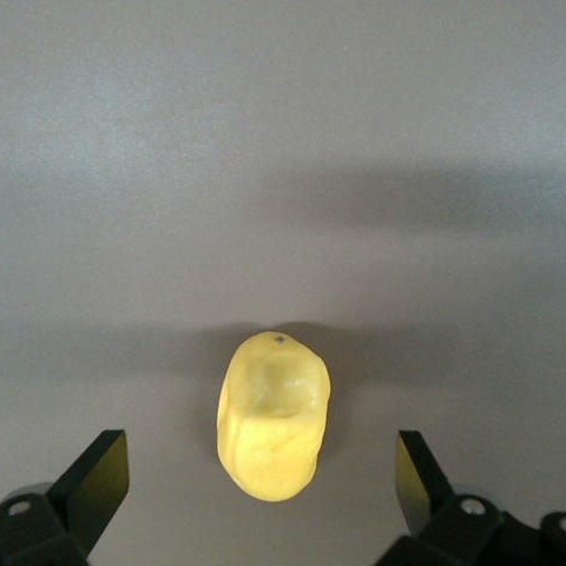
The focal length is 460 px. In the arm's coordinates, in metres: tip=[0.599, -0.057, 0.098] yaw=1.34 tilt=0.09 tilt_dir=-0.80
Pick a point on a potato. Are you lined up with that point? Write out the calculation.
Potato: at (272, 415)
Going straight down, the gripper lands at: (274, 402)
Error right in the image ≈ -0.001 m
Error up in the image ≈ -0.006 m
Image right, in the arm's axes = (cos(yaw), sin(yaw)) = (cos(1.34), sin(1.34)) = (0.229, 0.973)
Image up, in the arm's axes = (-sin(yaw), cos(yaw)) = (-0.973, 0.229)
Move = error right × image right + error up × image up = -0.001 × (0.229, 0.973) + (-0.006) × (-0.973, 0.229) = (0.006, -0.002) m
New position = tip + move = (0.599, -0.057) + (0.006, -0.002) = (0.605, -0.059) m
Length of the move = √(0.006² + (-0.002)²) = 0.006 m
Lined up (within 0.02 m)? 0.006 < 0.02, so yes
